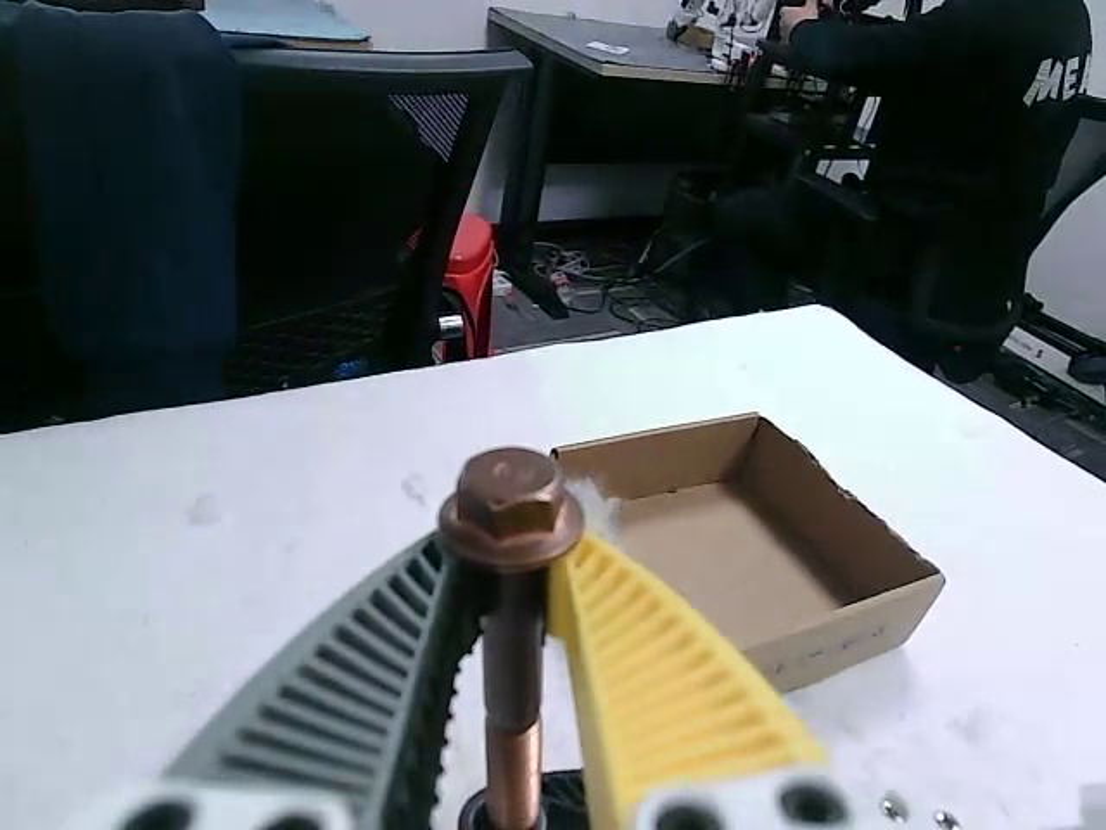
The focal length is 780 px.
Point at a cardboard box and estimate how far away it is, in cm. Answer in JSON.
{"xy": [731, 514], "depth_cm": 51.5}
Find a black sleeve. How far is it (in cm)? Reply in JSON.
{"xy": [873, 47], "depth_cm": 163.1}
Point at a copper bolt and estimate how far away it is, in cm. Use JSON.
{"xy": [512, 517], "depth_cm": 11.3}
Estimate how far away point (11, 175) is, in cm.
49.4
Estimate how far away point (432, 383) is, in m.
0.620
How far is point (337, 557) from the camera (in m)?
0.444
